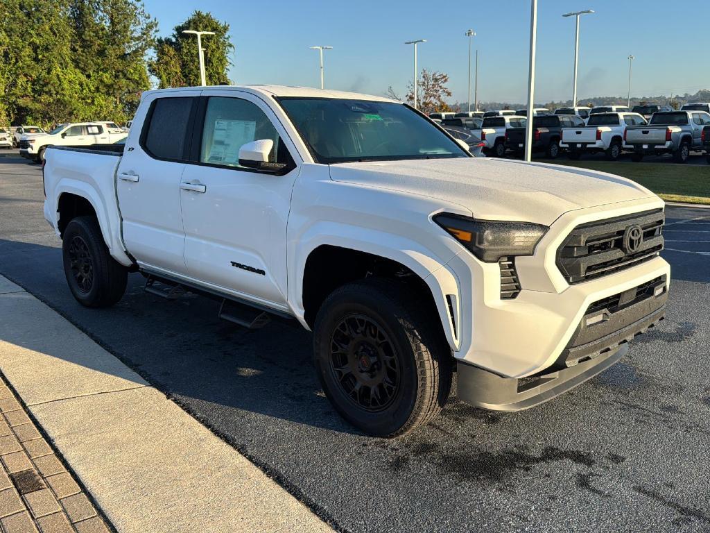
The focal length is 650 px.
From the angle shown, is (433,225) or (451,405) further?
(451,405)

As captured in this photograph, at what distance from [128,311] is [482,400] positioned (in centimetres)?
399

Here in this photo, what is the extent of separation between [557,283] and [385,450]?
1.28 meters

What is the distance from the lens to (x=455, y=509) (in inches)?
115

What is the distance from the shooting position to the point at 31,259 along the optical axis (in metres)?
8.35

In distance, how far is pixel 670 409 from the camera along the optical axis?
391cm

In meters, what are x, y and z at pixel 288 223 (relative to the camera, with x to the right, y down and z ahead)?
(-0.39, -0.25, 3.83)

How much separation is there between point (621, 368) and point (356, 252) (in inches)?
88.9

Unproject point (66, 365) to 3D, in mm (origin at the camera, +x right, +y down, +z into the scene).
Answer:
(-2074, 709, 4637)

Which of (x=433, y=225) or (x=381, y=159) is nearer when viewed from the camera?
(x=433, y=225)

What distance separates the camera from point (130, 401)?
4.05 meters

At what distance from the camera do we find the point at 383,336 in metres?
3.44

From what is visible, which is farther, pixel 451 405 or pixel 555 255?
pixel 451 405

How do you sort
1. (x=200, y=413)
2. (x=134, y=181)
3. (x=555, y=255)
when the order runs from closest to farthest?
(x=555, y=255) < (x=200, y=413) < (x=134, y=181)

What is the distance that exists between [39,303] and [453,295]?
15.6 ft

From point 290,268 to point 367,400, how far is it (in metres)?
0.90

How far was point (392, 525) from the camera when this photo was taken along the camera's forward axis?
280 cm

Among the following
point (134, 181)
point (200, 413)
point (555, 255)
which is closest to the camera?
point (555, 255)

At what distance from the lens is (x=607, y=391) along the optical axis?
4199 mm

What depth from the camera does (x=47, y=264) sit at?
8102 millimetres

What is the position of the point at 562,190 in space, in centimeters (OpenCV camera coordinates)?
(109, -40, 338)

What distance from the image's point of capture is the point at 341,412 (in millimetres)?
3713

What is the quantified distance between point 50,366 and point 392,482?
2.79 metres
